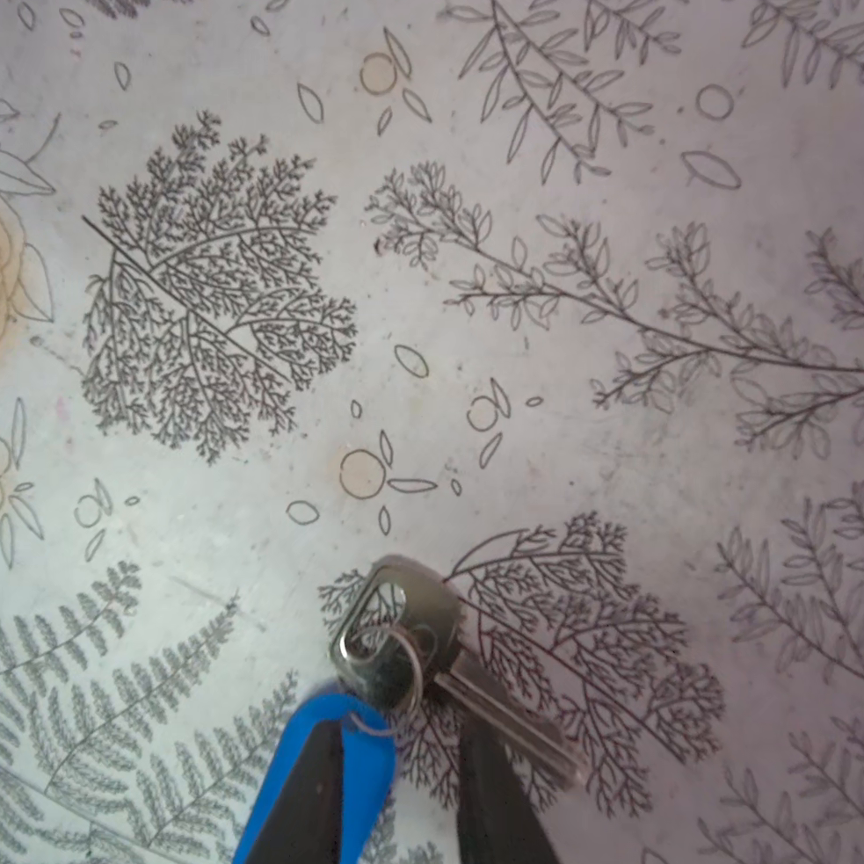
In the wrist view, the vertical jog that puts the tool tip in line with the blue tag is 0.6 in down.
The estimated depth of the silver key at pixel [378, 672] from the camera is 4.5 in.
Projected onto the approach axis, the distance from the fingertips to the blue tag comes to 0.4 in.
